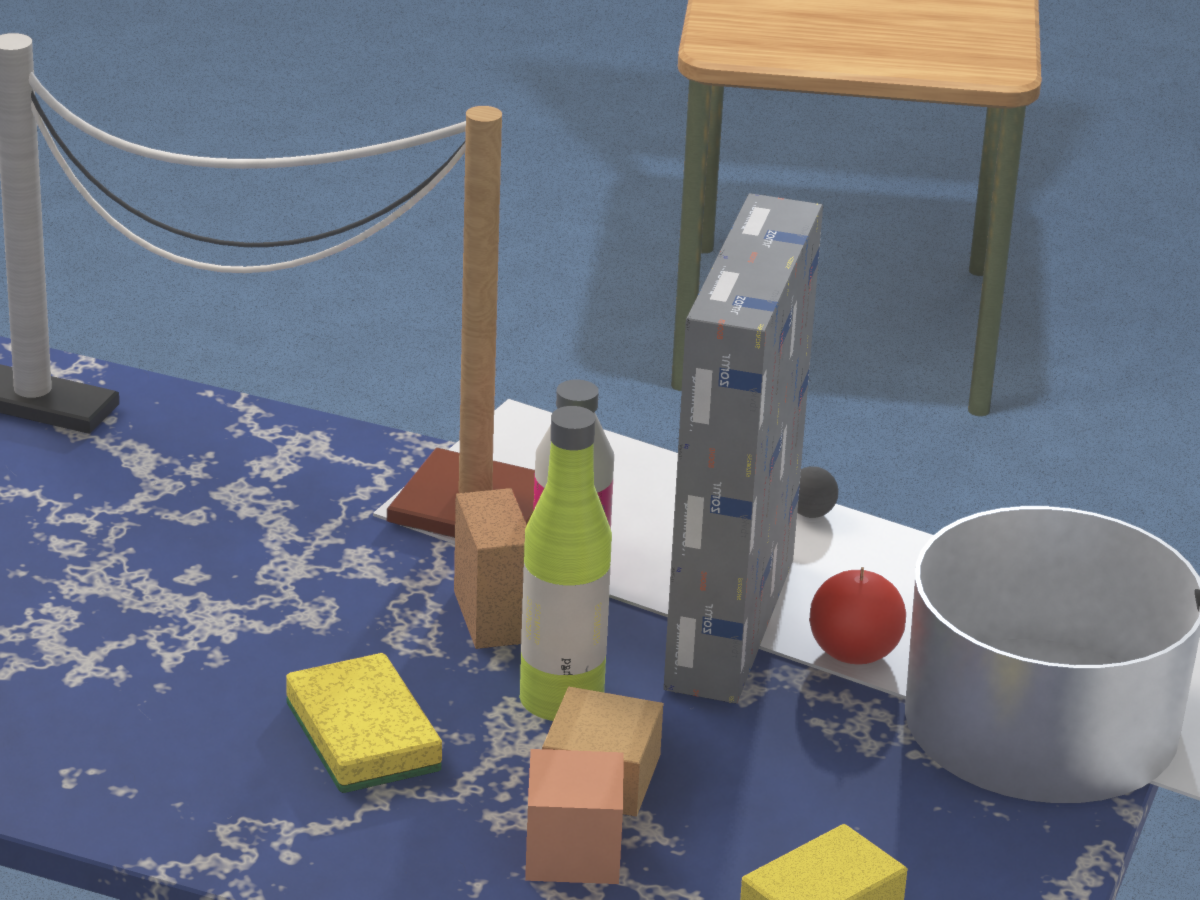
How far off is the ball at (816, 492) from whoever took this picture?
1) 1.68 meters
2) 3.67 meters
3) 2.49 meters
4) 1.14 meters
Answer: 3
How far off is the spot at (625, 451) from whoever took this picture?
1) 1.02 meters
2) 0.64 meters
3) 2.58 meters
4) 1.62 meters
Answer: 3
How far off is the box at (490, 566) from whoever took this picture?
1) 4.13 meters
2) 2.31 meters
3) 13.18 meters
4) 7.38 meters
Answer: 2
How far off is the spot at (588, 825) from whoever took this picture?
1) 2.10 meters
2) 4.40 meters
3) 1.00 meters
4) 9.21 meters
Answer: 1
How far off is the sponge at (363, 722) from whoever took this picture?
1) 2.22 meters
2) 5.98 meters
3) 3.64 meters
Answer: 1
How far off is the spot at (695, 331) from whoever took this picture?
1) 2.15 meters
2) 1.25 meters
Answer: 1
